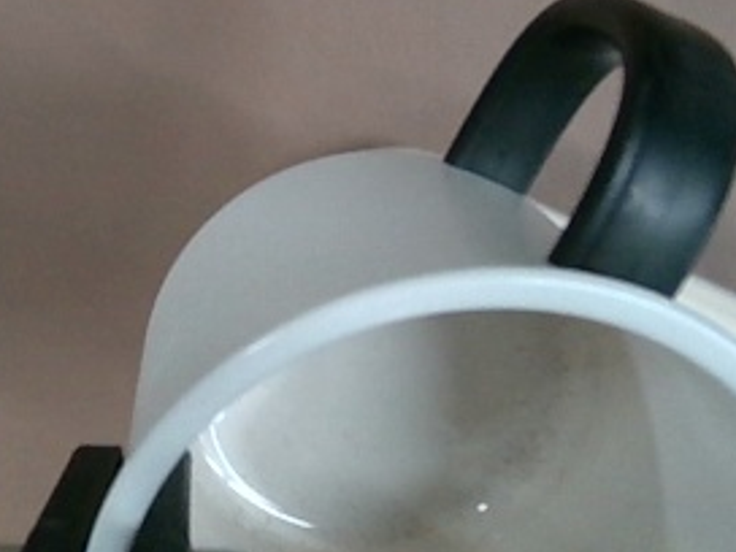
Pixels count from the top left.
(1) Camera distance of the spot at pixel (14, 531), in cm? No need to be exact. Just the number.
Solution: 33
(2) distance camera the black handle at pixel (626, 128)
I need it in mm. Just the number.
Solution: 119
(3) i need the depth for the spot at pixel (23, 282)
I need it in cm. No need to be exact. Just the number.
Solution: 31
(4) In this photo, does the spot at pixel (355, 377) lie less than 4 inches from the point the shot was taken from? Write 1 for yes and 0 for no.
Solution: 0
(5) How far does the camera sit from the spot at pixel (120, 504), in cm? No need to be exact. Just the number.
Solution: 12
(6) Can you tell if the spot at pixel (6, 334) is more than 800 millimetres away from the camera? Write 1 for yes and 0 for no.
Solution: 0
